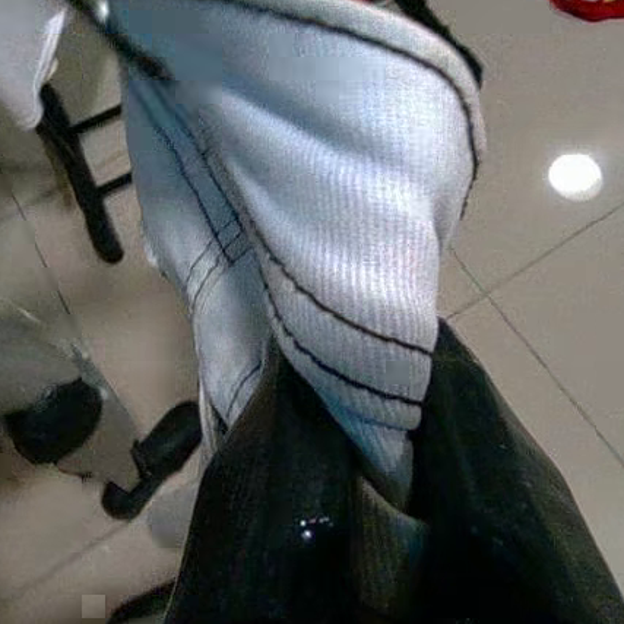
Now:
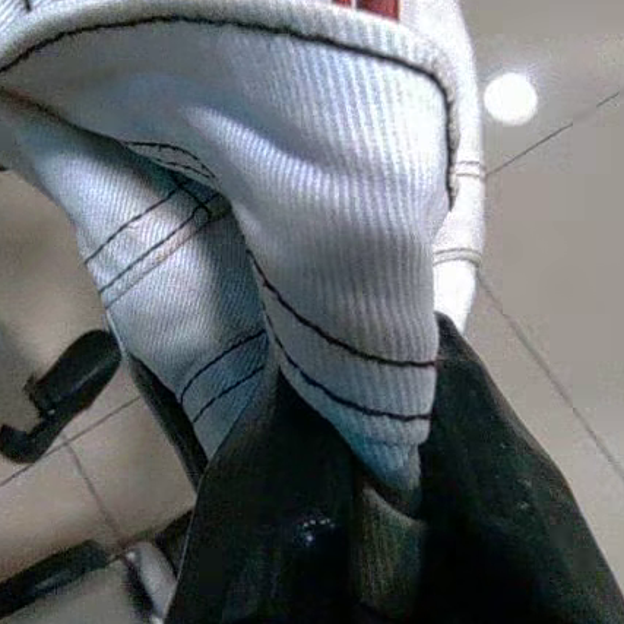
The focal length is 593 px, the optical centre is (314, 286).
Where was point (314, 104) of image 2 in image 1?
moved
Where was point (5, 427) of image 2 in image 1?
[110, 486]
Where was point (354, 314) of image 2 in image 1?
moved
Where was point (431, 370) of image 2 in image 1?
on the gripper
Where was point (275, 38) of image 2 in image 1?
on the gripper
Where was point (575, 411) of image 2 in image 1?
out of view
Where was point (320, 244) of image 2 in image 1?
moved
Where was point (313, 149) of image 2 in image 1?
moved
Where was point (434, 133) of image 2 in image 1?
on the gripper
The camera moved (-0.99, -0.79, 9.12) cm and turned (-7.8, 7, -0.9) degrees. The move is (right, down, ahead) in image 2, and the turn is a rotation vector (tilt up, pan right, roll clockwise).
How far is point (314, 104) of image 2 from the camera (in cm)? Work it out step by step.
In image 1: it moved, so can't triangulate
Estimated depth ≈ 5.5 cm
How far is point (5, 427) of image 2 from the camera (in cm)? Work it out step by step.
In image 1: (110, 486)
Lens distortion: small
Corrected for the turn = (110, 486) rotated by (7.8, -7, 0.9) degrees = (32, 403)
Shift in x = 32 − 5 = 27 px
Pixels from centre = 32 − 314 = -282 px
Depth = (focal length × move right − pixels from centre × move ahead) / shift = (593 × (-0.99) − (-282) × 9.12) / 27 = (-587.07 − (-2571.84)) / 27 = 1984.77 / 27 = 73.5 cm
